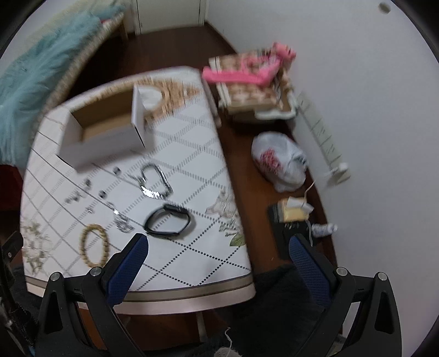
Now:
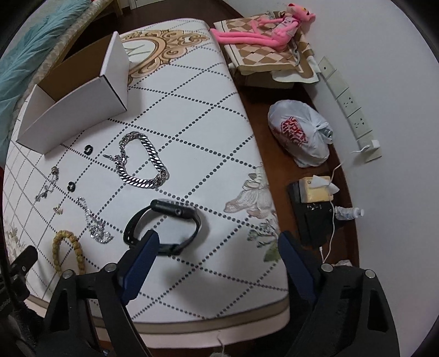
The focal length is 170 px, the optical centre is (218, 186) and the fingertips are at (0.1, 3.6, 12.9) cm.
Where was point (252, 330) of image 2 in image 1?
[225, 299]
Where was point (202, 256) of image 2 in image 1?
[191, 240]
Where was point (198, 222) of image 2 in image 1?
[189, 218]
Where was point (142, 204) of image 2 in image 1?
[155, 207]
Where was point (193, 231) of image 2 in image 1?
[186, 224]
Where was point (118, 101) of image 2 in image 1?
[140, 141]
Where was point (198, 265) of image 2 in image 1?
[188, 246]
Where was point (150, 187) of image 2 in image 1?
[161, 197]
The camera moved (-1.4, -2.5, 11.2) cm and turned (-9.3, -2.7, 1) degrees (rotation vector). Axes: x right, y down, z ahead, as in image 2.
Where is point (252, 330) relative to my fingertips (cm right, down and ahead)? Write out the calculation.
In image 1: (225, 299)
Lens distortion: too large to triangulate
Depth ~ 14.0 cm
Right of the camera ~ 3.9 cm
Down from the camera ~ 16.6 cm
From the fingertips = (right, down, depth) - fingertips = (3.9, 16.6, 14.0) - (0.1, 3.6, 12.9) = (3.8, 13.0, 1.1) cm
Between the fingers? no
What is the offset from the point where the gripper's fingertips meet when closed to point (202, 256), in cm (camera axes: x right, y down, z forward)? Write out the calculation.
In image 1: (191, 240)
Lens distortion: small
Corrected for the turn = (191, 240) rotated by (9.3, 2.7, -1) degrees = (201, 211)
Parallax in y = 211 - 256 = -45 px
Pixels from centre = 211 - 186 = 25 px
Depth = (focal length * move down - pixels from centre * move ahead) / parallax = (170 * (-2.5) - 25 * 11.2) / (-45) = (-425 - 280) / (-45) = -705 / (-45) = 15.7 cm
Right of the camera ~ -1.6 cm
Down from the camera ~ 6.9 cm
From the fingertips = (right, down, depth) - fingertips = (-1.6, 6.9, 15.7) - (0.1, 3.6, 12.9) = (-1.7, 3.3, 2.8) cm
Between the fingers? no
